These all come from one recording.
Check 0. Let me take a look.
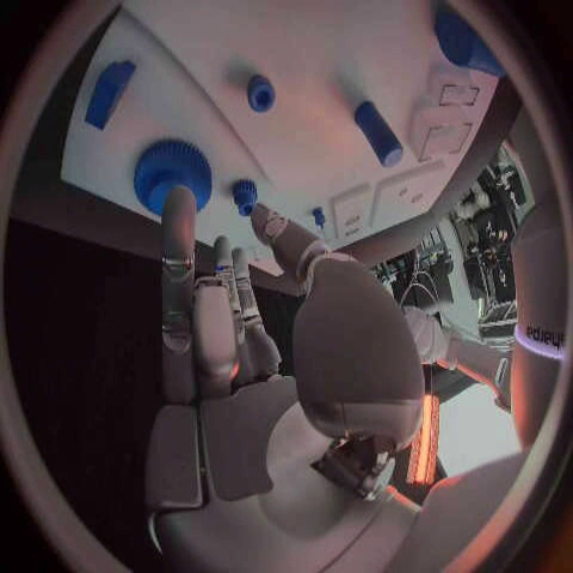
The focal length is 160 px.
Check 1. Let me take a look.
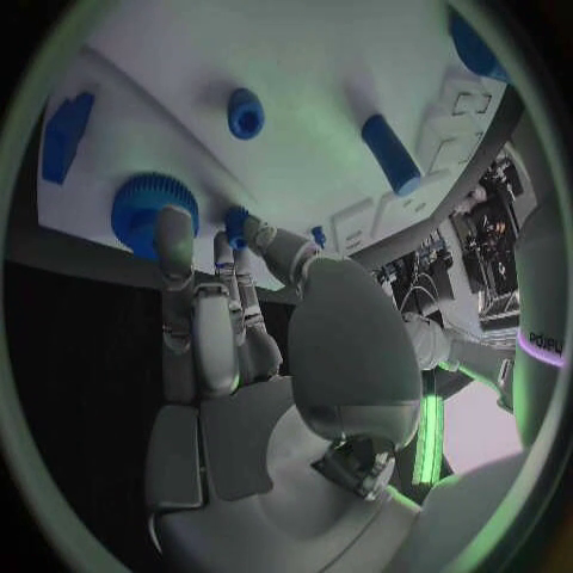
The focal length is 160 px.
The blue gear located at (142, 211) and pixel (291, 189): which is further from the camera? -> Pixel (291, 189)
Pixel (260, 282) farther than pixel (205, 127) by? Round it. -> About 24 cm
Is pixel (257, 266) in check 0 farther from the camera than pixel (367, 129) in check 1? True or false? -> True
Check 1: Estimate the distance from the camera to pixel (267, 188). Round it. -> About 10 cm
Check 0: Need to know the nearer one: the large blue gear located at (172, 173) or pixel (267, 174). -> The large blue gear located at (172, 173)
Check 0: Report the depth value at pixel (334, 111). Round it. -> About 8 cm
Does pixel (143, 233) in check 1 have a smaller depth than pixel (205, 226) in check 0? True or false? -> True
